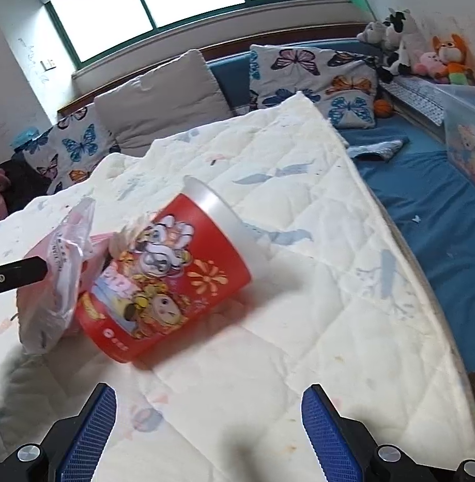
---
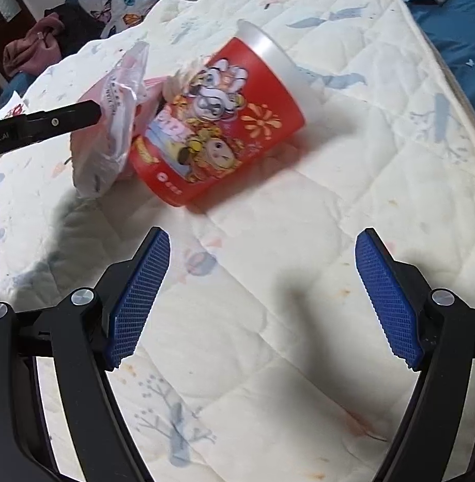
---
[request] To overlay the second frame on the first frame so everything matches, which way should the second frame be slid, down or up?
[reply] down
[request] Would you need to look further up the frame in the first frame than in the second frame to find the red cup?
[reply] no
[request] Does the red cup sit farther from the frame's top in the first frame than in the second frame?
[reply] yes
